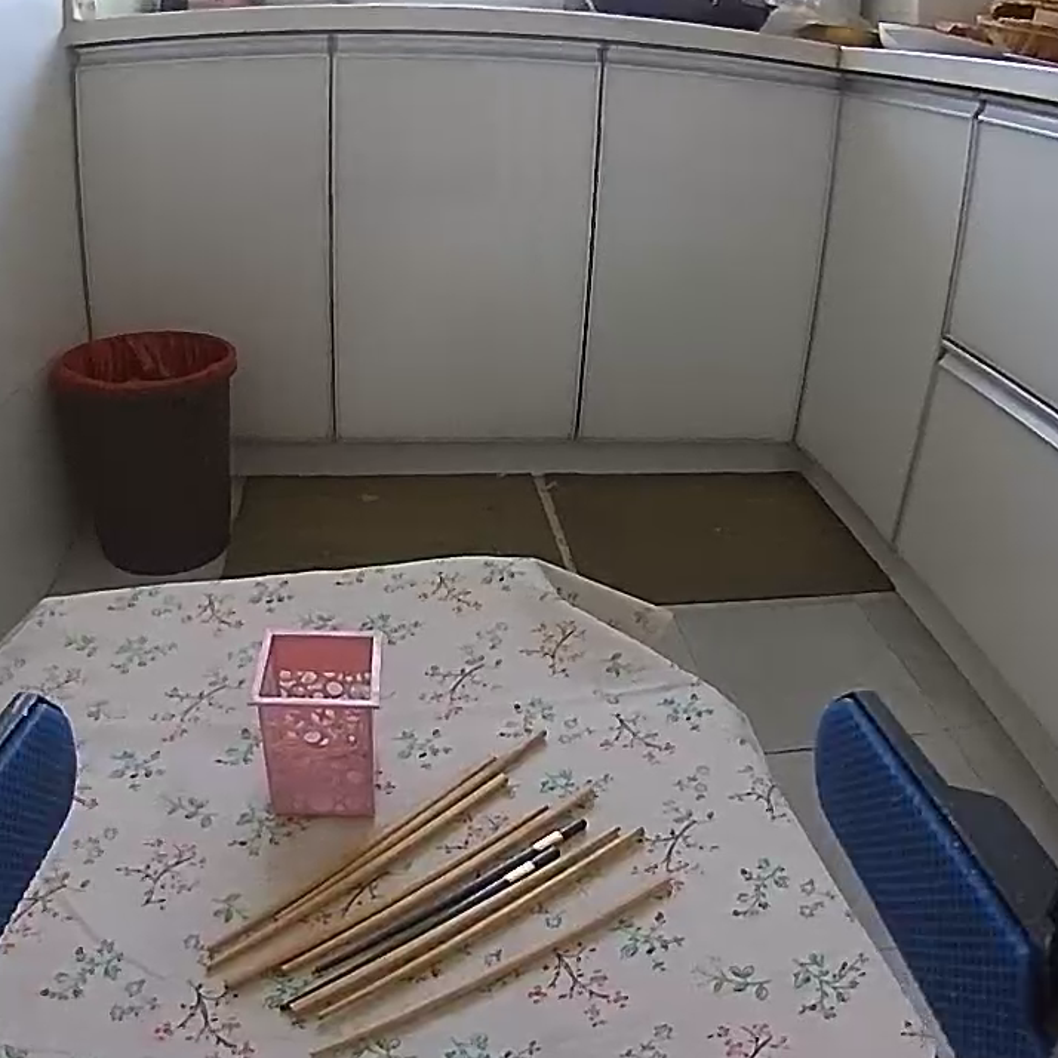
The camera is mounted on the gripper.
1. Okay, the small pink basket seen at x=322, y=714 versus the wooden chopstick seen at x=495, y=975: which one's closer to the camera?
the wooden chopstick
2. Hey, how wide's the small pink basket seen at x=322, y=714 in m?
0.070 metres
